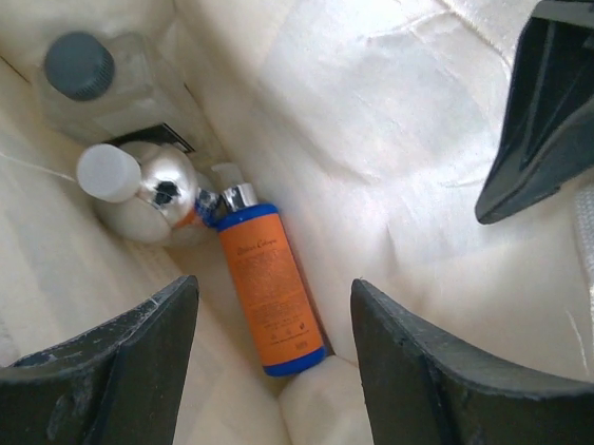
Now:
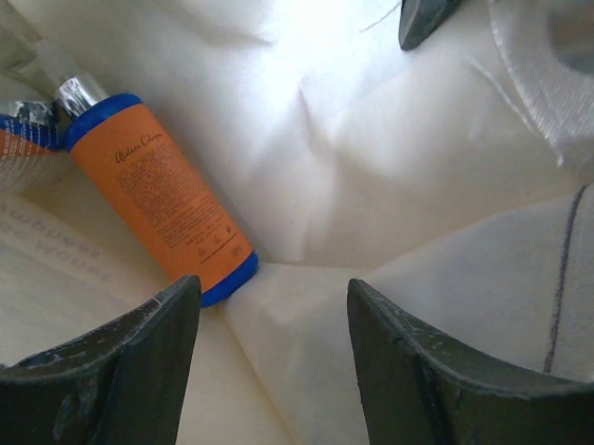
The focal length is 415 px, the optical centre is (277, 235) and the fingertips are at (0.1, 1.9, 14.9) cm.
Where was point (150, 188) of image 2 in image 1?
[252, 278]
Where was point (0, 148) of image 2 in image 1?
[191, 221]
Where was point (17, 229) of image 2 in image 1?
[158, 271]
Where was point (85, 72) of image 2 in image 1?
[247, 183]
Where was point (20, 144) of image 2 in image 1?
[198, 219]
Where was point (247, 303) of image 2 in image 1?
[301, 387]
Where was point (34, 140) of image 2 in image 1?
[202, 217]
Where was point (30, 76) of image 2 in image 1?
[211, 175]
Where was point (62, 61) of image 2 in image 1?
[234, 173]
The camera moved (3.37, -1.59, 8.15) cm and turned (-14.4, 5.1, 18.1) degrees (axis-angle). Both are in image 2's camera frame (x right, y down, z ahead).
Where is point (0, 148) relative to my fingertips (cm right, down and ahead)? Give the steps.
Same point in image 1: (191, 221)
Lens distortion: small
Corrected for the turn = (191, 221) rotated by (14.4, -5.1, -18.1) degrees = (131, 149)
Shift in x = 131 - 0 = 131 px
Pixels from centre = 131 - 277 = -146 px
Depth = (focal length * move right - pixels from centre * move ahead) / shift = (415 * 3.37 - (-146) * 8.15) / 131 = (1398.55 - (-1189.9)) / 131 = 2588.45 / 131 = 19.8 cm
Right of the camera ≈ -13.4 cm
Down from the camera ≈ -4.3 cm
Offset = (right, down, depth) - fingertips = (-13.4, -4.3, 19.8) - (0.1, 1.9, 14.9) = (-13.5, -6.2, 4.9) cm
Between the fingers? no
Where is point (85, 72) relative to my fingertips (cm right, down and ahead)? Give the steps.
Same point in image 1: (247, 183)
Lens distortion: small
Corrected for the turn = (247, 183) rotated by (14.4, -5.1, -18.1) degrees = (174, 91)
Shift in x = 174 - 85 = 89 px
Pixels from centre = 174 - 277 = -103 px
Depth = (focal length * move right - pixels from centre * move ahead) / shift = (415 * 3.37 - (-103) * 8.15) / 89 = (1398.55 - (-839.45)) / 89 = 2238 / 89 = 25.1 cm
Right of the camera ≈ -11.8 cm
Down from the camera ≈ -10.1 cm
Offset = (right, down, depth) - fingertips = (-11.8, -10.1, 25.1) - (0.1, 1.9, 14.9) = (-11.9, -12.0, 10.2) cm
Between the fingers? no
